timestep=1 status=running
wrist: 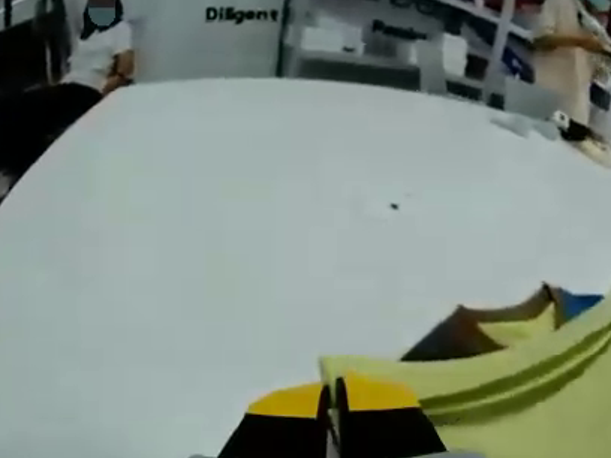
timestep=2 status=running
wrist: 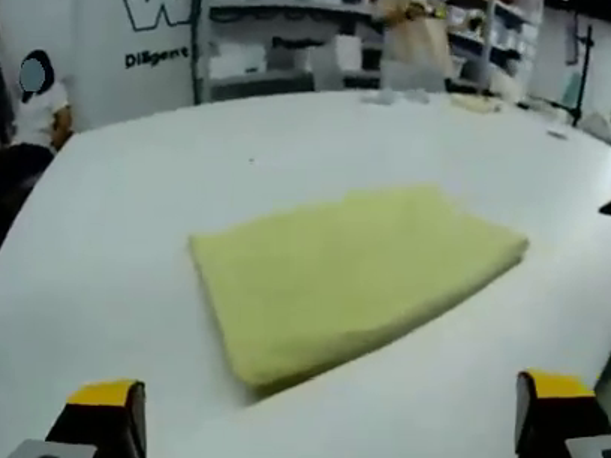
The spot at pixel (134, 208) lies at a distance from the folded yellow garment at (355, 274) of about 13.2 inches.
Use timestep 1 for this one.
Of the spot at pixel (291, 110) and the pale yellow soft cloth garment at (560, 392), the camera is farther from the spot at pixel (291, 110).
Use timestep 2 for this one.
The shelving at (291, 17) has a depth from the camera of 95.3 inches.
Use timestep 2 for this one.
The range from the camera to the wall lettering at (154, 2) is 72.0 inches.
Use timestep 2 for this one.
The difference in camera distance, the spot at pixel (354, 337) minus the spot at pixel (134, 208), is -7.2 inches.
